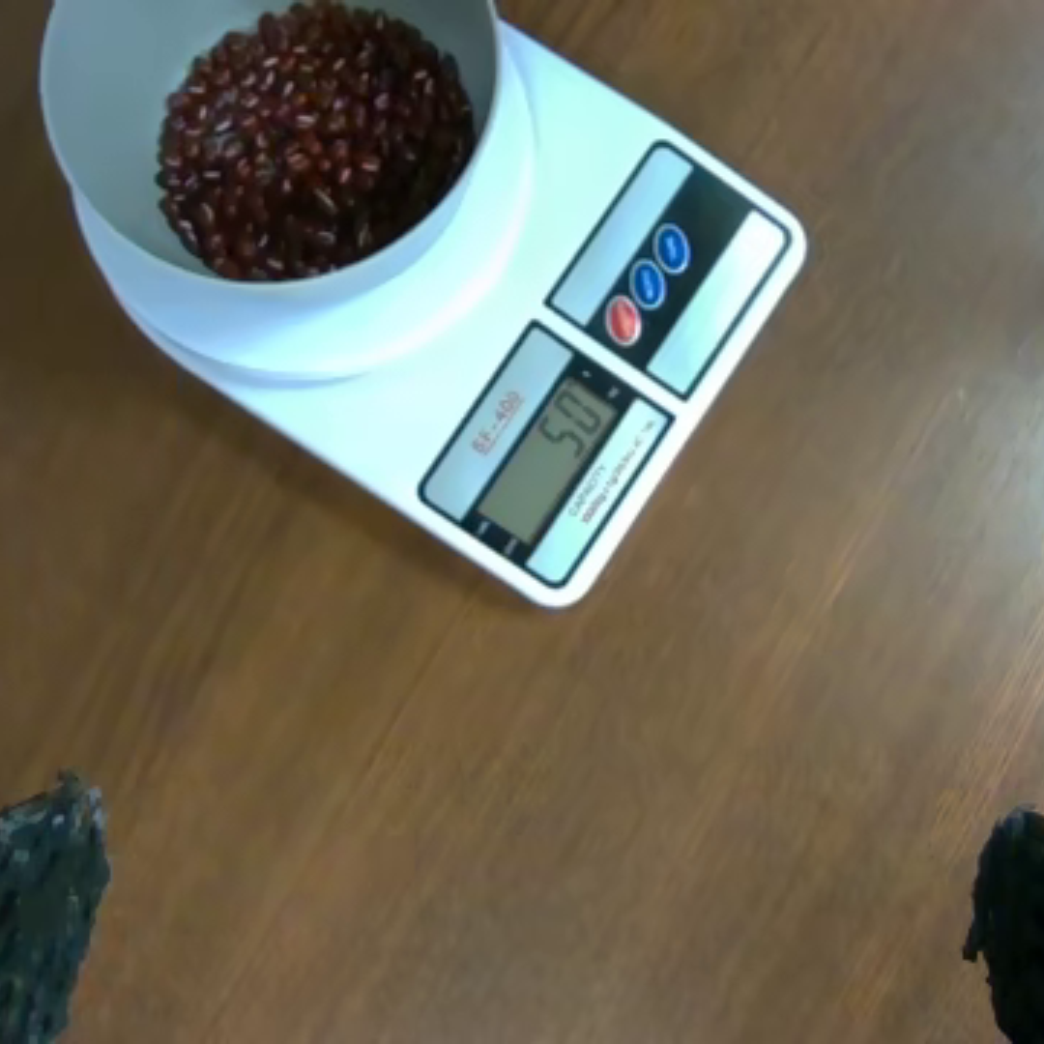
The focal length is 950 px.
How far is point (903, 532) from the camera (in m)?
0.32
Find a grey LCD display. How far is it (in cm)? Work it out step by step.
Location: (569, 430)
Edges: (504, 526), (592, 393)
Apparent size = √((592 - 504)² + (526 - 393)²) = 159 px
True size ≈ 5.1 cm
Depth = focal length × true size / apparent size = 950 × 5.1 / 159 = 30.5 cm
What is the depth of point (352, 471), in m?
0.29
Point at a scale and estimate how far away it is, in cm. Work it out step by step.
Location: (506, 392)
Edges: (301, 444), (560, 58)
Apparent size = √((560 - 301)² + (444 - 58)²) = 465 px
True size ≈ 15.2 cm
Depth = focal length × true size / apparent size = 950 × 15.2 / 465 = 31.1 cm
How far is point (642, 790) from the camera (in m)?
0.31
